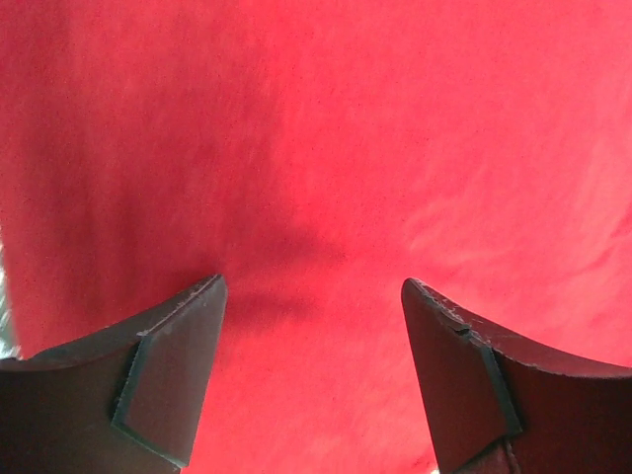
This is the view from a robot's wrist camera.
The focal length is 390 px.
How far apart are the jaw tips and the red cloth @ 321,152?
~6.0 centimeters
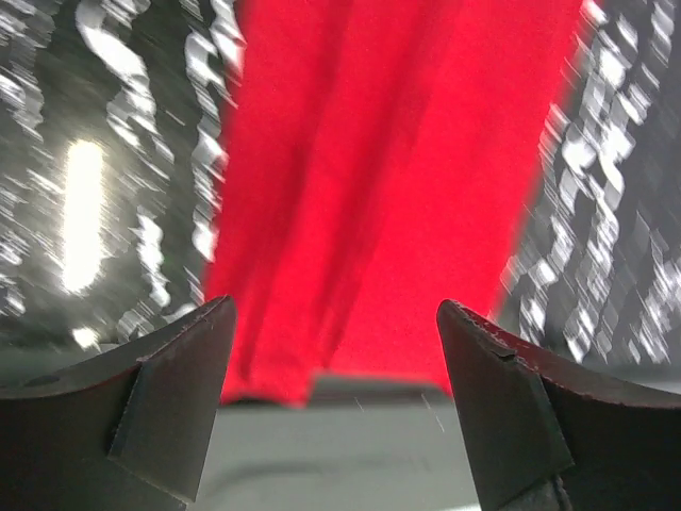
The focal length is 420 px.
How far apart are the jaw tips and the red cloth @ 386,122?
~17.6 centimeters
